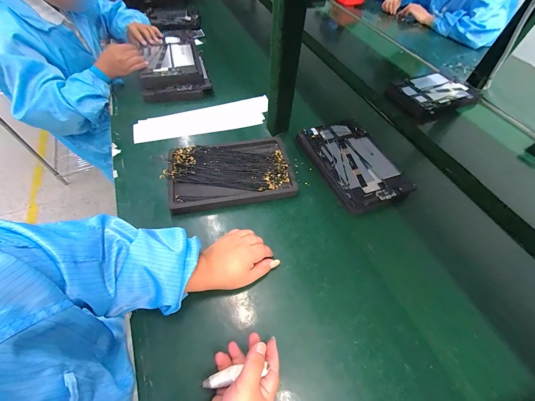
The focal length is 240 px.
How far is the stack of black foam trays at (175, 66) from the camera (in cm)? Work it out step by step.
Endpoints: (138, 75), (208, 75)
Actual span ≈ 19.9 cm
Span in pixels = 208 − 138 = 70 px
Distance from the camera = focal length × actual span ÷ span in pixels = 240 × 19.9 ÷ 70 = 68.2 cm
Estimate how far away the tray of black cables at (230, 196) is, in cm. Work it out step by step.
Endpoints: (167, 185), (291, 165)
Actual span ≈ 25.6 cm
Span in pixels = √((291 − 167)² + (185 − 165)²) = 126 px
Distance from the camera = focal length × actual span ÷ span in pixels = 240 × 25.6 ÷ 126 = 48.8 cm
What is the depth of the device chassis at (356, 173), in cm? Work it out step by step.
Endpoints: (315, 127), (385, 204)
Actual span ≈ 23.4 cm
Span in pixels = √((385 − 315)² + (204 − 127)²) = 104 px
Distance from the camera = focal length × actual span ÷ span in pixels = 240 × 23.4 ÷ 104 = 54.0 cm
